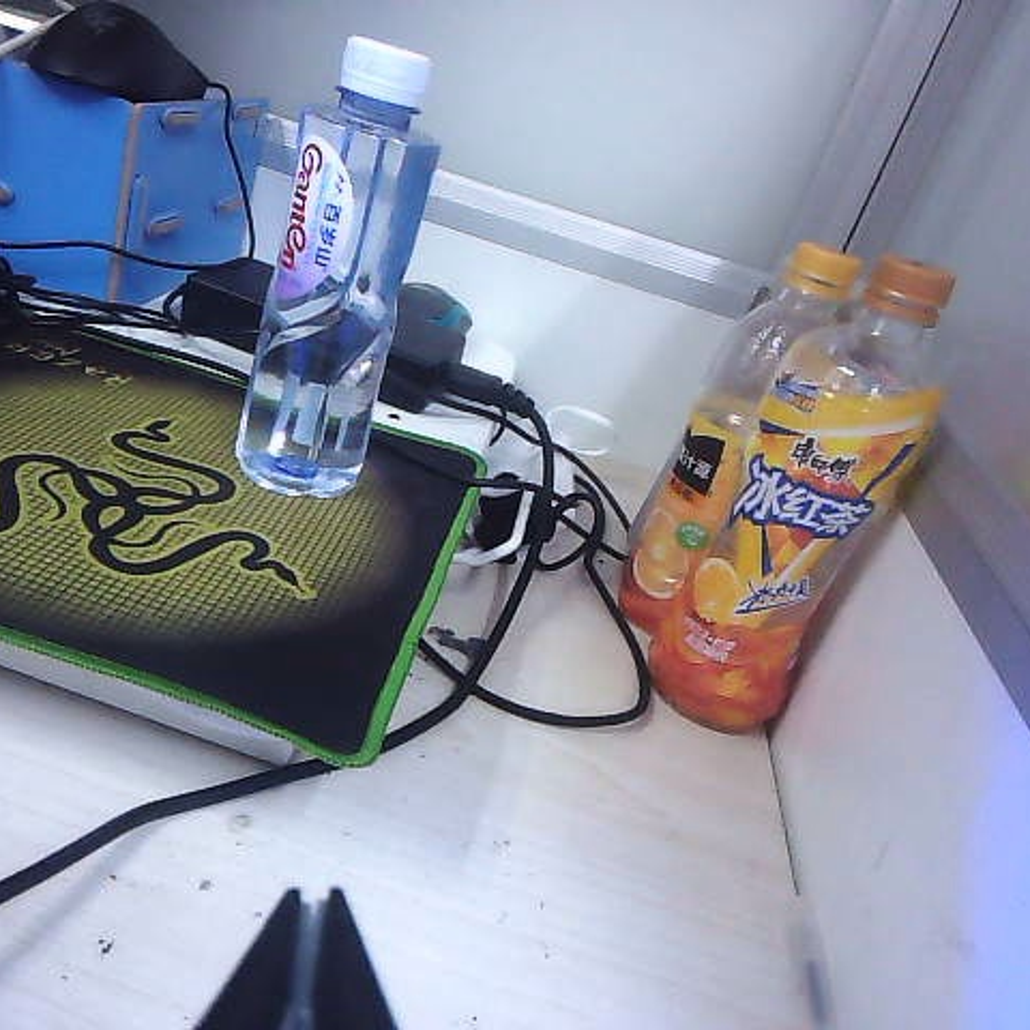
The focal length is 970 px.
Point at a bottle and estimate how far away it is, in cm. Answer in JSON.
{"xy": [363, 170], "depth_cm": 36.2}
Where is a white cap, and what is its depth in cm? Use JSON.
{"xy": [387, 74], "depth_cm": 35.9}
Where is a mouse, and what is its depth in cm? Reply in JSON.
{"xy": [106, 48], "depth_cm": 52.0}
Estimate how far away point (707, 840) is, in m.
0.400
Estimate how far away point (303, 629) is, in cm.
34.2
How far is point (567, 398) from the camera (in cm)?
72.8
